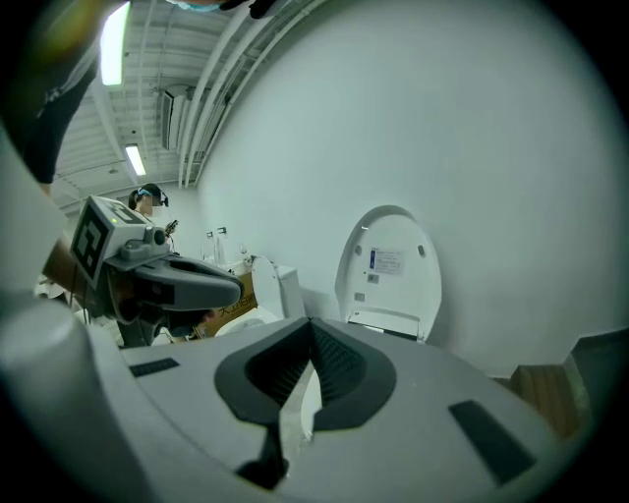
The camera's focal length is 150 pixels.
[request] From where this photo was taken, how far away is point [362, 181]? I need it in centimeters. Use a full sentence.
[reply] Point [362, 181] sits 67.2 centimeters from the camera.
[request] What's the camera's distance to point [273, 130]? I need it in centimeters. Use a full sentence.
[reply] The camera sees point [273, 130] at a depth of 98.4 centimeters.
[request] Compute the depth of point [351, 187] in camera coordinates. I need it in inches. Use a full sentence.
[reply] Relative to the camera, point [351, 187] sits at a depth of 28.2 inches.
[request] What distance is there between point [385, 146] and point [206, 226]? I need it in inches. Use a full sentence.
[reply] Point [385, 146] and point [206, 226] sit about 146.5 inches from each other.
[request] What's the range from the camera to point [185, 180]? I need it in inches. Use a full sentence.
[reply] The camera sees point [185, 180] at a depth of 108.5 inches.
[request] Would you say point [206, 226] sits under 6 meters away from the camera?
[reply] yes
